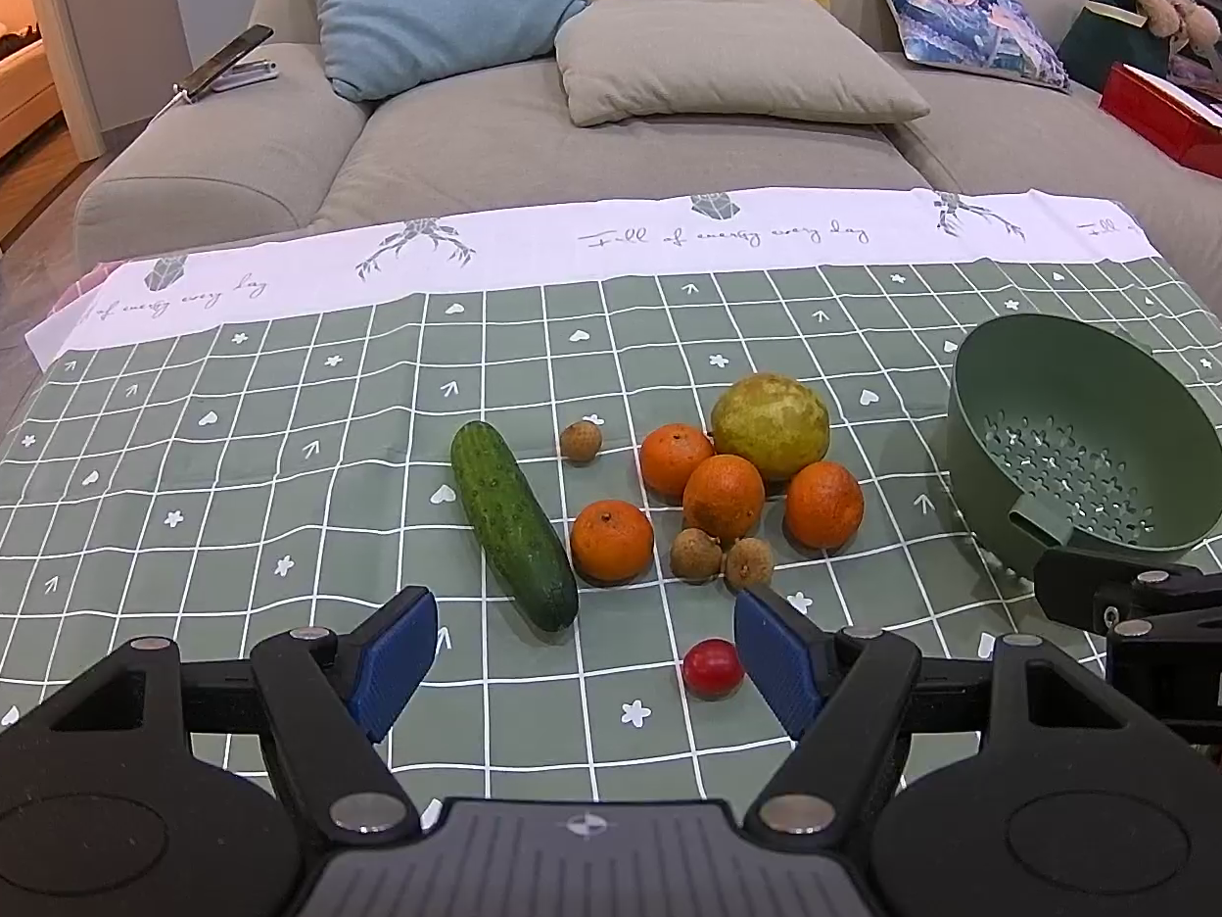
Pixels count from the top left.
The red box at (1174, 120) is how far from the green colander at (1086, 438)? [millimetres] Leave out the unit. 886
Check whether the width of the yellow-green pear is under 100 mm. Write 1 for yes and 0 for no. 1
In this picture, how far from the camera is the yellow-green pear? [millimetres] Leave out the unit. 394
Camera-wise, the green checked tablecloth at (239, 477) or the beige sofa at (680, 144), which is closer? green checked tablecloth
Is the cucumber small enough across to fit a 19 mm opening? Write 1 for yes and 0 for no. 0
